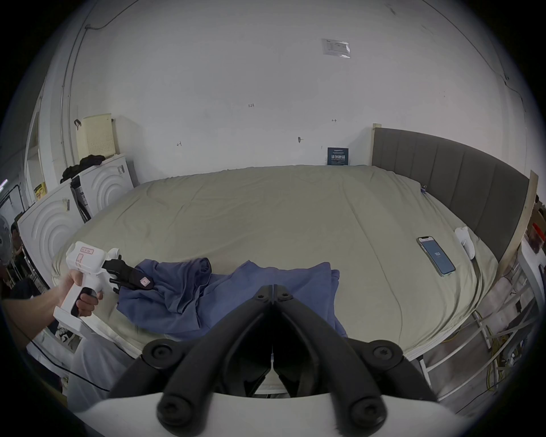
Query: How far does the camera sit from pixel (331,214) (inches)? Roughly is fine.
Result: That's 19 inches.
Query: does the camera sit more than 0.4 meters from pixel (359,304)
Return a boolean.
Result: false
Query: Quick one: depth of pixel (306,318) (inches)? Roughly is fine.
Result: Maybe 3 inches.
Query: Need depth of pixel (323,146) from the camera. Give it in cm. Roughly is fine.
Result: Close to 113 centimeters.
